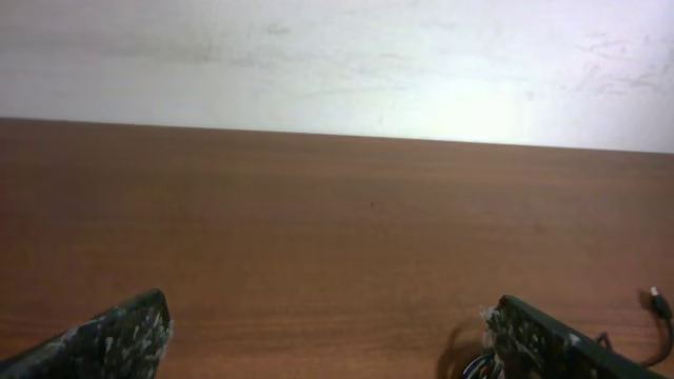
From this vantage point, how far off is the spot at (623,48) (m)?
Somewhere near 0.578 meters.
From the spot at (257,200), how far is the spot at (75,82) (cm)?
Around 39.2 centimeters.
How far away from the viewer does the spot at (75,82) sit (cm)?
Estimated at 54.9 centimeters.
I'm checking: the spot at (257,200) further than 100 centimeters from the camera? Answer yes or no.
No.
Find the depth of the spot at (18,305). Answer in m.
Maybe 0.282 meters.
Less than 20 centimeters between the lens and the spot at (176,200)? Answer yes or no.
No.
